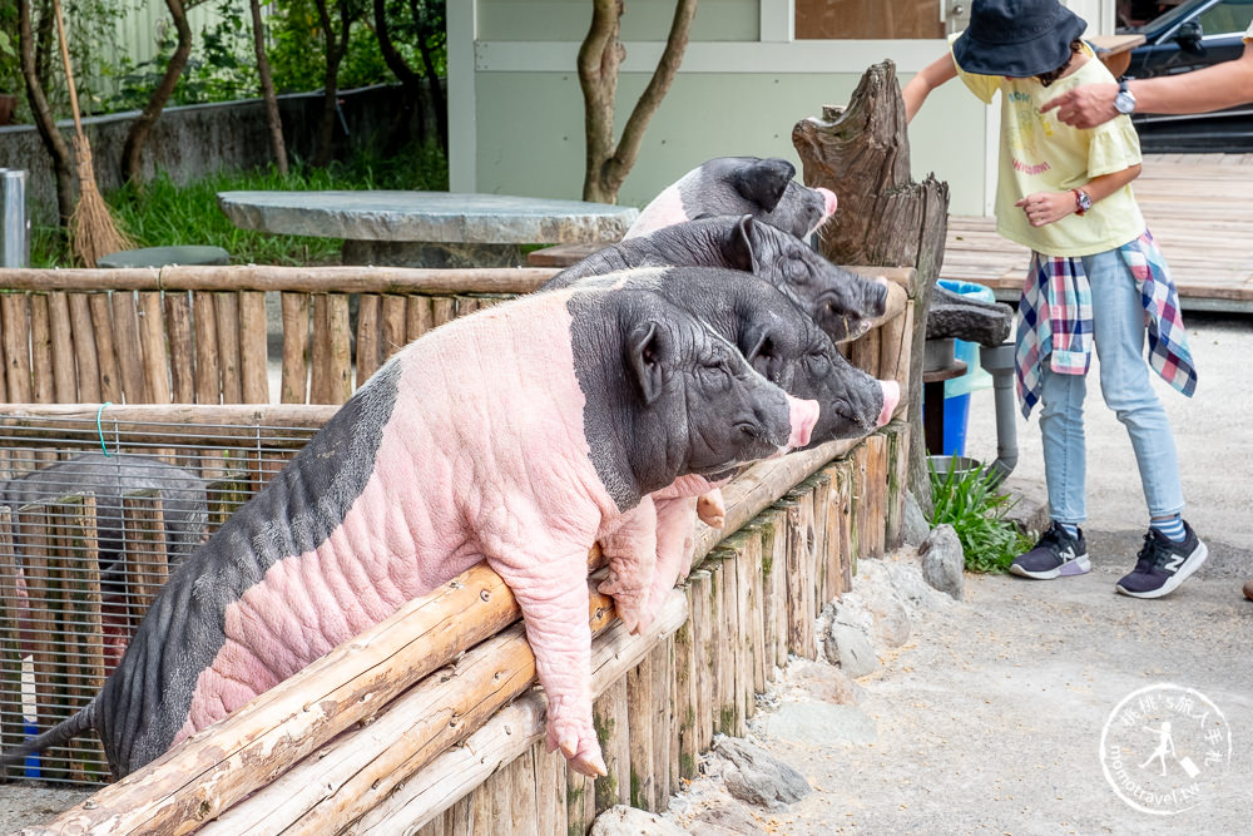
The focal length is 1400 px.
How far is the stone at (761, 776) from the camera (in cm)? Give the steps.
Edges: (714, 739), (809, 792)
Real span: about 25.7 cm
Span in pixels = sqrt((809 - 714)^2 + (792 - 739)^2) = 109 px
Depth = focal length * real span / span in pixels = 1400 * 25.7 / 109 = 330.1 cm
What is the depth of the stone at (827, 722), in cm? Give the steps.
Edges: (766, 724), (875, 724)
Real span: about 28.7 cm
Span in pixels = 875 - 766 = 109 px
Depth = focal length * real span / span in pixels = 1400 * 28.7 / 109 = 368.6 cm
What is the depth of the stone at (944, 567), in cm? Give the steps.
Edges: (945, 524), (956, 600)
Real span: about 25.9 cm
Span in pixels = sqrt((956 - 945)^2 + (600 - 524)^2) = 77 px
Depth = focal length * real span / span in pixels = 1400 * 25.9 / 77 = 470.9 cm
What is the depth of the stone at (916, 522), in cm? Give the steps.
Edges: (910, 491), (905, 545)
Real span: about 19.5 cm
Span in pixels = sqrt((910 - 905)^2 + (545 - 491)^2) = 54 px
Depth = focal length * real span / span in pixels = 1400 * 19.5 / 54 = 505.6 cm
